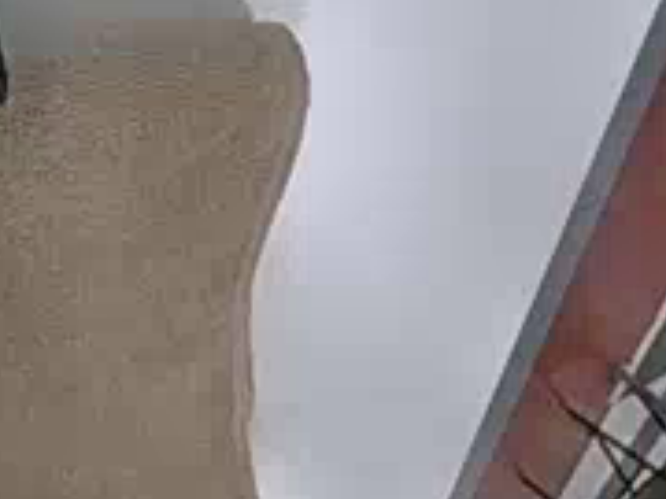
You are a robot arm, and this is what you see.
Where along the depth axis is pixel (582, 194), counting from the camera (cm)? Around 234.7 centimeters.
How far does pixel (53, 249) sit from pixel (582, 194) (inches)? It comes to 87.1 inches.
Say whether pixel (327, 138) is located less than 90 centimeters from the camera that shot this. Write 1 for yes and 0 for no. 1
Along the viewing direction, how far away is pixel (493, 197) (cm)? I'd say 48.9 centimeters.
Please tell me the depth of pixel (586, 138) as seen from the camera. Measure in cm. Somewhere near 51.1 centimeters.
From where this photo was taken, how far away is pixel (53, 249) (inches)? Somewhere near 11.9 inches.
